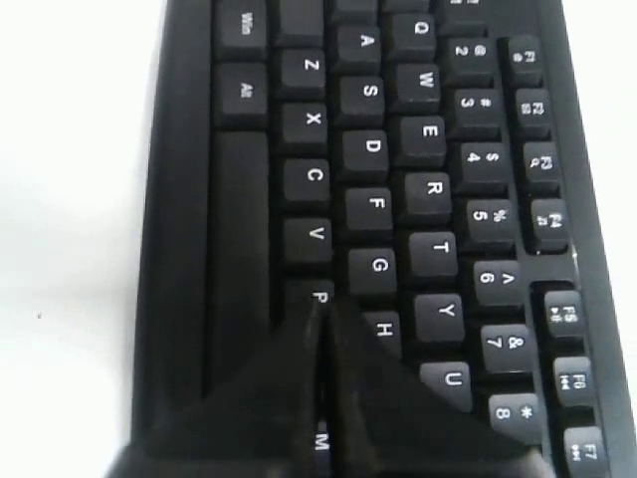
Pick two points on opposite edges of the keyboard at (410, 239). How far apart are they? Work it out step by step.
Physical size ≈ 14.4 cm
Edges: (143, 239), (600, 239)
Size in the image = 600 − 143 = 457 px
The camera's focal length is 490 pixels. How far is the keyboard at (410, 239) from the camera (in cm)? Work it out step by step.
Distance from the camera = focal length × physical size / size in the image = 490 × 14.4 / 457 = 15.4 cm
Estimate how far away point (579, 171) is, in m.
0.16
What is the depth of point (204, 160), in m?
0.15
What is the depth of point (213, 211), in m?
0.15
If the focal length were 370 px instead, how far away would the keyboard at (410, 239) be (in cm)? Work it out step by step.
Distance from the camera = focal length × physical size / size in the image = 370 × 14.4 / 457 = 11.7 cm
